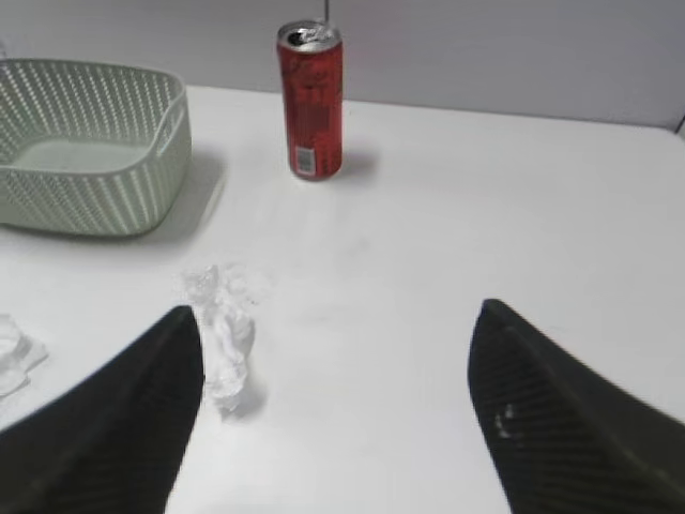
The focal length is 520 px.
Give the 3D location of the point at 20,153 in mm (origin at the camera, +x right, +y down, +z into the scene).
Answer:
(-319, -82, 522)

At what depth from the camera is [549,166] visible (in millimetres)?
520

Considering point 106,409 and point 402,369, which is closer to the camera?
point 106,409

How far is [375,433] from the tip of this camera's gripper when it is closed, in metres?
0.247

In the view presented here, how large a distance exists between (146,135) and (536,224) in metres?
0.384

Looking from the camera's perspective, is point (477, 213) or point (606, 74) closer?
point (477, 213)

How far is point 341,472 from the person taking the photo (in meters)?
0.329

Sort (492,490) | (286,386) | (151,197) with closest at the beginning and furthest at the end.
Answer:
1. (492,490)
2. (286,386)
3. (151,197)

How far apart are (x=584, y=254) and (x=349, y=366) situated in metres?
0.226

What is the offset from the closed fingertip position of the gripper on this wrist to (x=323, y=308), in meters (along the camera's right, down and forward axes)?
(-0.015, 0.030, 0.287)

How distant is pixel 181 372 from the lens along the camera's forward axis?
0.345 feet

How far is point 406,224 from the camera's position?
467 millimetres

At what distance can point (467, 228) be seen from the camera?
46.5 centimetres

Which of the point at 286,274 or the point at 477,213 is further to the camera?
the point at 477,213

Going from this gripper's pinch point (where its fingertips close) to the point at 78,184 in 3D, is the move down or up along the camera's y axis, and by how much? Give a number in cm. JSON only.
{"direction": "up", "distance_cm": 6.4}

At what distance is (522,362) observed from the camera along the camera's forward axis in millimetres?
93

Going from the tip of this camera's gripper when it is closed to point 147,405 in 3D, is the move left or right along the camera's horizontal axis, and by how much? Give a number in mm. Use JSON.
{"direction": "left", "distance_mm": 32}

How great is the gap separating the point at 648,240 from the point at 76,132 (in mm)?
548

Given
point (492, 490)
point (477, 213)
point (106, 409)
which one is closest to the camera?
point (106, 409)

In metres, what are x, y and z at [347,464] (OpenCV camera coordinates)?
(0.002, 0.143, 0.332)

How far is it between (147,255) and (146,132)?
14.9cm

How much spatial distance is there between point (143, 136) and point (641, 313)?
47.3 cm

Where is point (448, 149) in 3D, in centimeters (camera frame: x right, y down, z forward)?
(10.7, -9.0, 53.7)

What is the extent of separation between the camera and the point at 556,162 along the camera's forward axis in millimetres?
525

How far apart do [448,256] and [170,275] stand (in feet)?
0.756

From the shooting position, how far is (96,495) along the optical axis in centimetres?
7.1

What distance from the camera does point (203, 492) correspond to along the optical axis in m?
0.321
